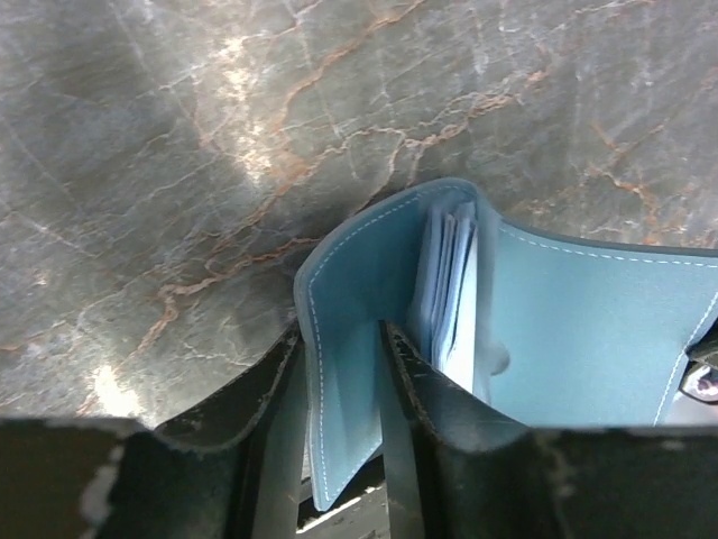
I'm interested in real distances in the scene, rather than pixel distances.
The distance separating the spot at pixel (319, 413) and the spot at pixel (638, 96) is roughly 168 mm.
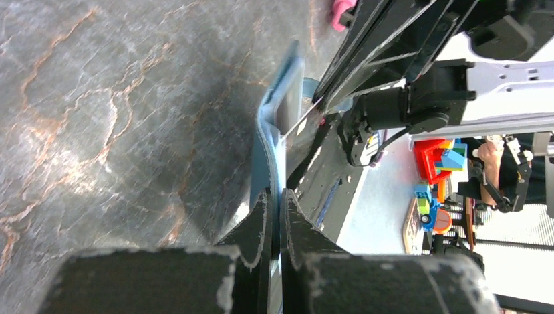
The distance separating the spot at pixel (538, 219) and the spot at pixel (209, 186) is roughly 4702 mm.
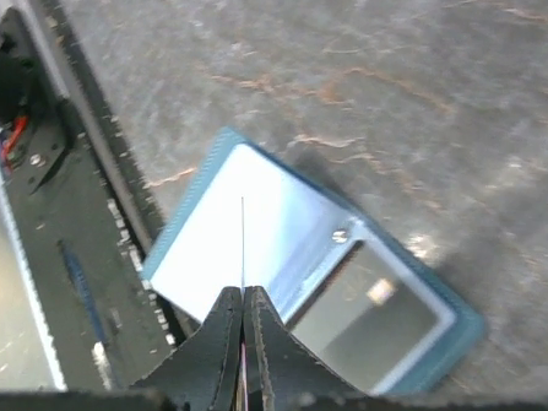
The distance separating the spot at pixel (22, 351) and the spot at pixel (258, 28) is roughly 319 mm.
